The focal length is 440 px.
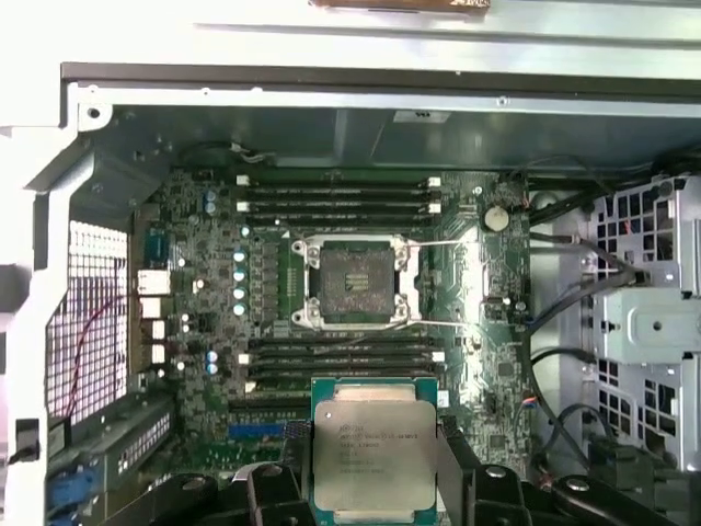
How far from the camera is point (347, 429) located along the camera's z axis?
15.0 cm

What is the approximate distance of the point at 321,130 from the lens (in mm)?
256

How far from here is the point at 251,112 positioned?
0.21 m

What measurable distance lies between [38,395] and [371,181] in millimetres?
255

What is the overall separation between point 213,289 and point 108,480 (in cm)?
14.8

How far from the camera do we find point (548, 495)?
108mm

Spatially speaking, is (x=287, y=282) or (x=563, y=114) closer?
(x=563, y=114)

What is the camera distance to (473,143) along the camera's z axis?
0.28 meters

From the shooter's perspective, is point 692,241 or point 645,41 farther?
point 692,241

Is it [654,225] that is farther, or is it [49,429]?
[654,225]

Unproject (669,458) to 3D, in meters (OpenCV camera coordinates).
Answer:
(0.217, 0.129, 0.291)

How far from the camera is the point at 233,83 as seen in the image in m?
0.20

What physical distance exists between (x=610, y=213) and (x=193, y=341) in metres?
0.35

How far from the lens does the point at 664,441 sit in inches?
11.68

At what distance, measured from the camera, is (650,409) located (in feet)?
1.02

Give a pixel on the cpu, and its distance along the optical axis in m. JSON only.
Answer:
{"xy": [376, 447], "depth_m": 0.150}

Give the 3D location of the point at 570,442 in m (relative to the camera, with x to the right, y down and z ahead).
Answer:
(0.176, 0.139, 0.342)

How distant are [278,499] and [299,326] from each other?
0.820 feet
